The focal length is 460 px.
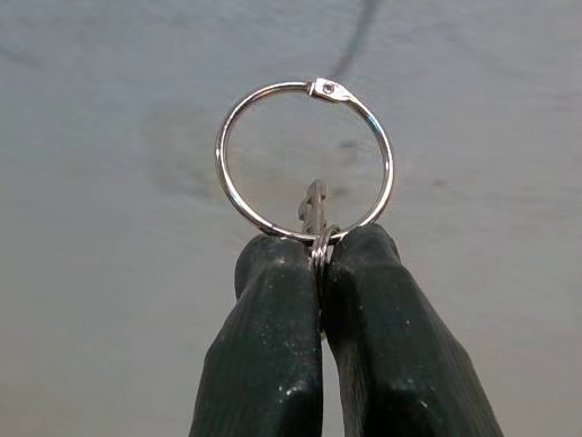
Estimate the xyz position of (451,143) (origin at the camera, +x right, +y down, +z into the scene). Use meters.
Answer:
(0.076, -0.035, 0.218)

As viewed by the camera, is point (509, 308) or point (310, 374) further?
point (509, 308)

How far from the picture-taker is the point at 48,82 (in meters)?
0.237

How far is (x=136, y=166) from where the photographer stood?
0.823ft

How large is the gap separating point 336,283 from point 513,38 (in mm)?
167

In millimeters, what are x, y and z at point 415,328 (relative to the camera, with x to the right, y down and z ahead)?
(17, 15, 64)

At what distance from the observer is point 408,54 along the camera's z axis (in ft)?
0.673

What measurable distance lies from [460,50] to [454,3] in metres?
0.019

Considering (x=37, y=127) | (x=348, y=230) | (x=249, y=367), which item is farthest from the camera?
(x=37, y=127)

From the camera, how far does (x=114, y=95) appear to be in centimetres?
23.5

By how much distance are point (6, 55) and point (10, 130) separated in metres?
0.040

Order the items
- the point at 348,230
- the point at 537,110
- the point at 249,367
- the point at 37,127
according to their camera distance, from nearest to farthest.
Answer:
the point at 249,367
the point at 348,230
the point at 537,110
the point at 37,127

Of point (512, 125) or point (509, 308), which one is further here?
point (509, 308)

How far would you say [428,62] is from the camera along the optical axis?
0.205 meters

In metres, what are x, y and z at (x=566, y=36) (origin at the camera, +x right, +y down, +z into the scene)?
(0.114, -0.075, 0.192)

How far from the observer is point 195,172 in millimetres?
247

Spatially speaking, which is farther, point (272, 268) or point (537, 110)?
point (537, 110)

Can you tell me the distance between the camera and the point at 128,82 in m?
0.230

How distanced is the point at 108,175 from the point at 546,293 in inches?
9.77

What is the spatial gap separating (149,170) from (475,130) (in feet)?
0.552

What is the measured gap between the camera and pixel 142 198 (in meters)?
0.259

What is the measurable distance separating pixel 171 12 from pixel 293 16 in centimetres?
5.7

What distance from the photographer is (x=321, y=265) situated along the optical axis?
9.1 centimetres
